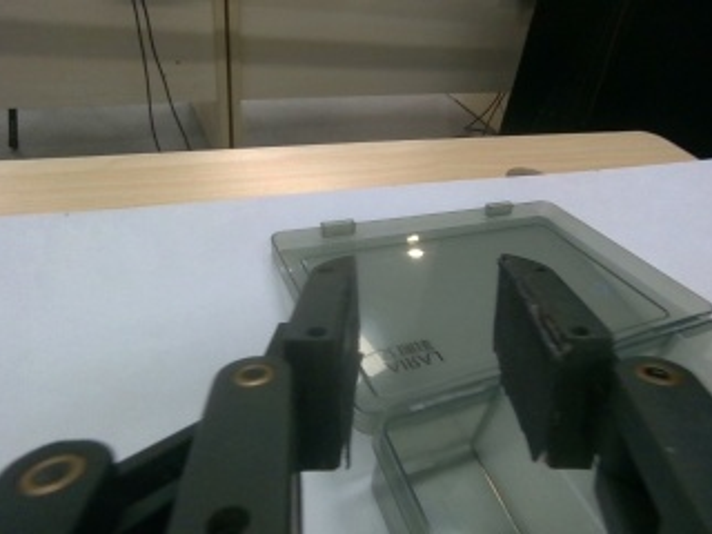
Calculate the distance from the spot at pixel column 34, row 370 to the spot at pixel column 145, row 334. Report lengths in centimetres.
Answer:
4.3cm
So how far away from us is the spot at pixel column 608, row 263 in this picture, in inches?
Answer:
12.1in
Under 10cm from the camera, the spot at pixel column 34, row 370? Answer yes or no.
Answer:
no
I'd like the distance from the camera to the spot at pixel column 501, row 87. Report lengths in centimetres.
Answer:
174.5cm
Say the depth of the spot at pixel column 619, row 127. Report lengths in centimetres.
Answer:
125.8cm
